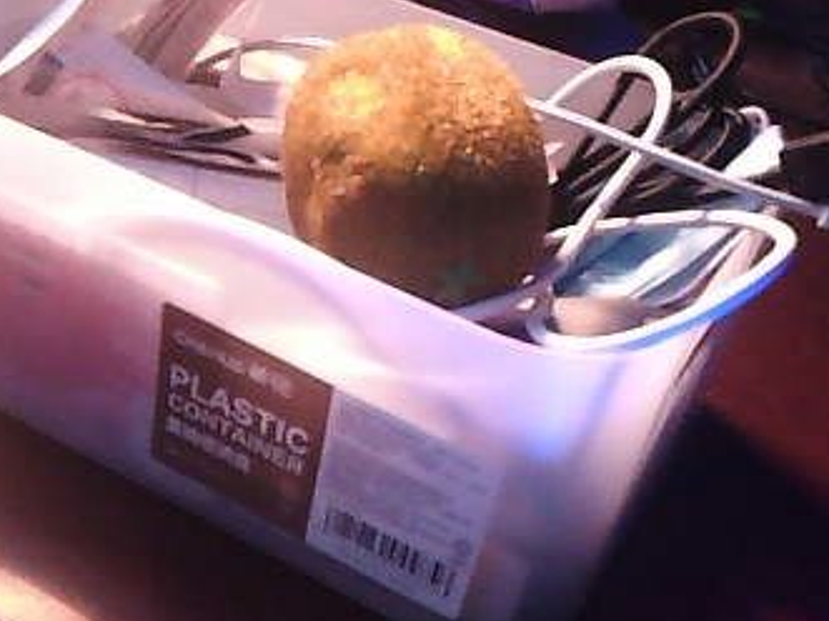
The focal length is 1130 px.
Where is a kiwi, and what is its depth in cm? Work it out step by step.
Pixel: (419, 164)
Opposite edges: (284, 165), (547, 165)
Size in the image = 547 − 284 = 263 px
Physical size ≈ 5.8 cm
Distance = focal length × physical size ÷ size in the image = 1130 × 5.8 ÷ 263 = 24.9 cm
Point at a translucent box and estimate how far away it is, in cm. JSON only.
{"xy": [46, 309], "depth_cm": 27.1}
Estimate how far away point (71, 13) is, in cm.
27.1
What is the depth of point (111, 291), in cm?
25.7
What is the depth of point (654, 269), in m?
0.293
